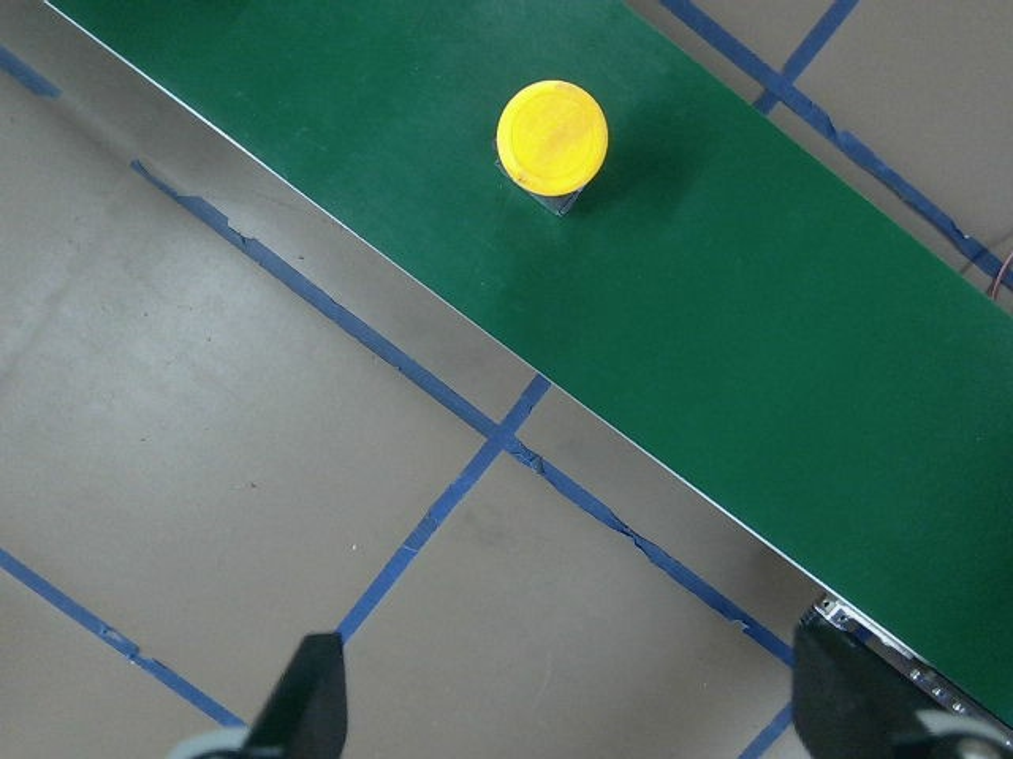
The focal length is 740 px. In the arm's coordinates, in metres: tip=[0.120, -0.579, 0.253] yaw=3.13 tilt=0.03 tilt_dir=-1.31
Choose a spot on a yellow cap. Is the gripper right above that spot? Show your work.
Yellow cap: pixel (550, 133)
Spot straight below the gripper: (536, 444)
Error right in the picture ≈ 0.004 m
Error up in the picture ≈ 0.136 m
Picture right, in the arm's axes = (cos(yaw), sin(yaw)) = (cos(3.13), sin(3.13)) = (-1.000, 0.012)
Picture up, in the arm's axes = (-sin(yaw), cos(yaw)) = (-0.012, -1.000)
Move = error right × picture right + error up × picture up = 0.004 × (-1.000, 0.012) + 0.136 × (-0.012, -1.000) = (-0.006, -0.136) m
New position = tip + move = (0.120, -0.579) + (-0.006, -0.136) = (0.114, -0.715) m
Distance to move = √((-0.006)² + (-0.136)²) = 0.136 m
Lined up (within 0.02 m)? 0.136 ≥ 0.02, so no
